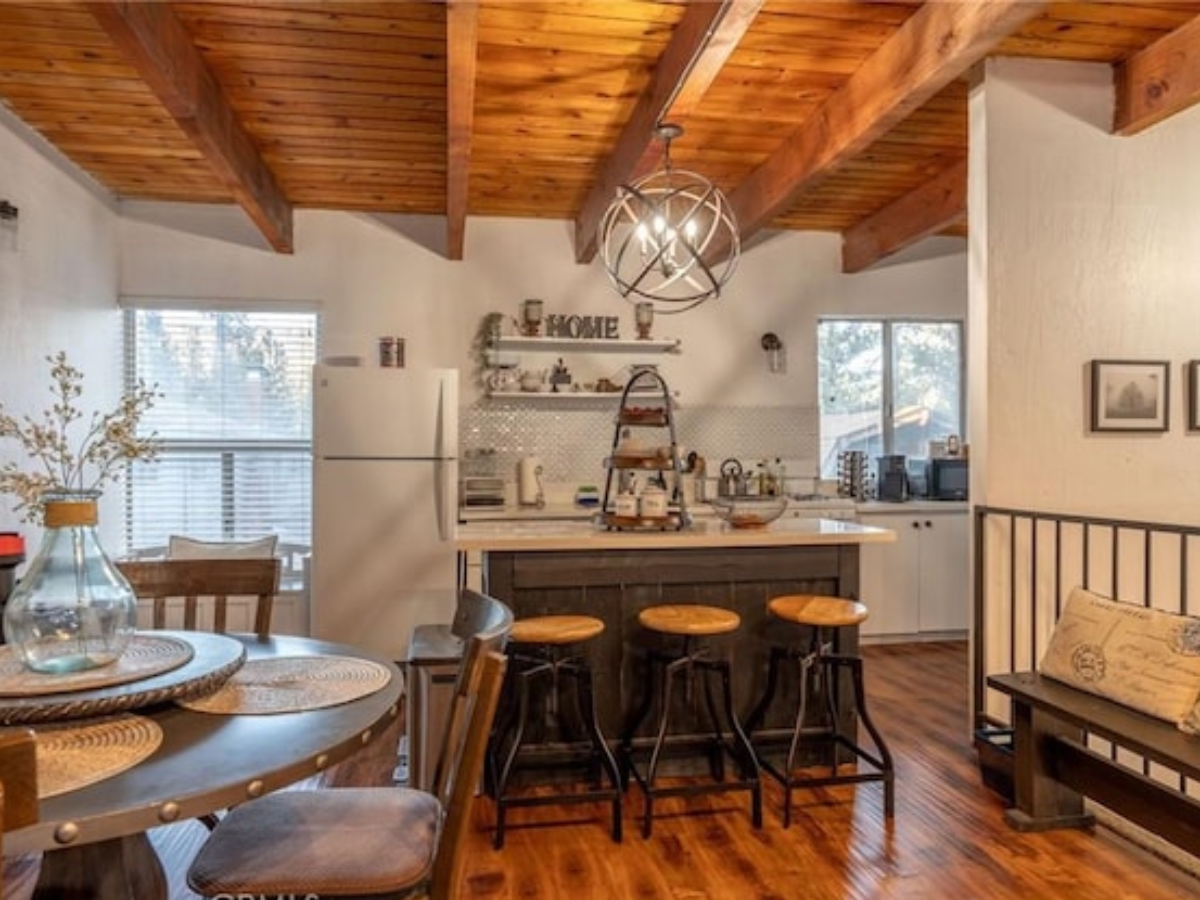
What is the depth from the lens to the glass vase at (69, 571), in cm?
158.7
